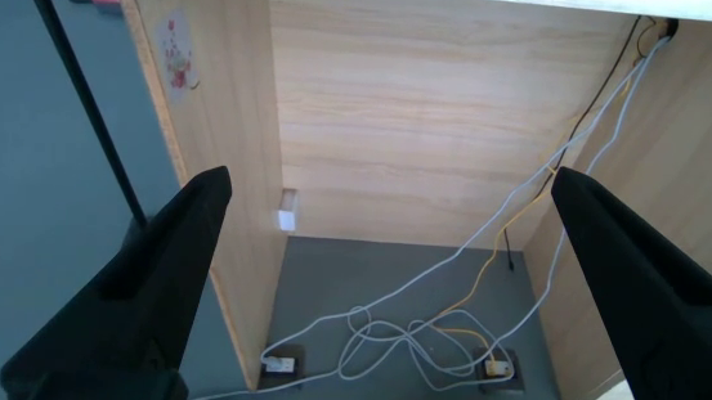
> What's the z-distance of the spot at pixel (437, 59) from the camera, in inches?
35
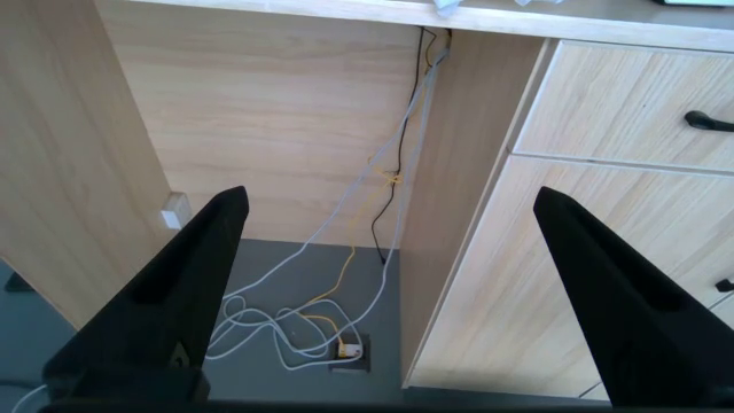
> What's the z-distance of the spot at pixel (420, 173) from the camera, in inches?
39
